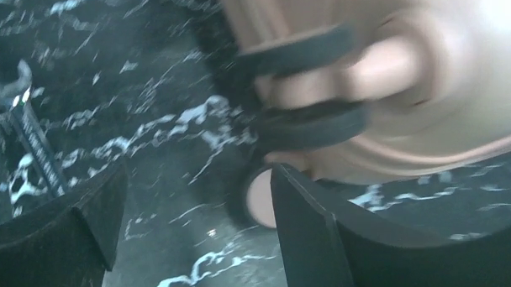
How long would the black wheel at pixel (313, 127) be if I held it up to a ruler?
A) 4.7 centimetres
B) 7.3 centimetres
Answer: A) 4.7 centimetres
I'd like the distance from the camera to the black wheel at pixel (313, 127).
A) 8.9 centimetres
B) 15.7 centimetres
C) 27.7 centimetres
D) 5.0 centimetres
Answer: B) 15.7 centimetres
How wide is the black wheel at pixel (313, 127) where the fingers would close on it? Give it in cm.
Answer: 1.9 centimetres.
